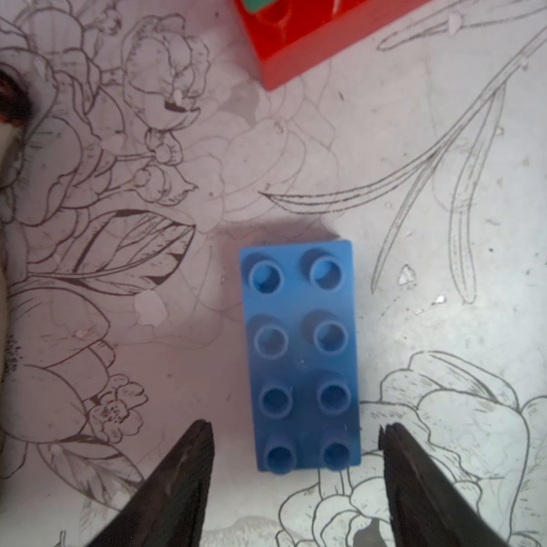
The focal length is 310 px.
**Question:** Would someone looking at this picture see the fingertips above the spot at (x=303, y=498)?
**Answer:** Yes.

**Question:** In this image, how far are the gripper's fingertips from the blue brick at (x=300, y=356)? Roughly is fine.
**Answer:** About 0.03 metres straight-line.

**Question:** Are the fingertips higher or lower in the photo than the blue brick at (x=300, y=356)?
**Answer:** In the photo, the fingertips appear lower than the blue brick at (x=300, y=356).

